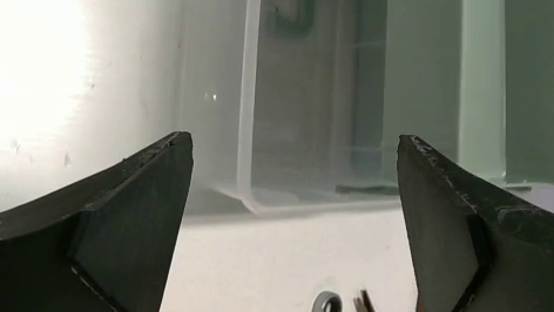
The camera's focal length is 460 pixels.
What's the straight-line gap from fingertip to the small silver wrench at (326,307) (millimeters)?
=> 386 mm
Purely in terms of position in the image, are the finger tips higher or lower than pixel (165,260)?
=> higher
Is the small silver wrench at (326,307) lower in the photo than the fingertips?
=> yes
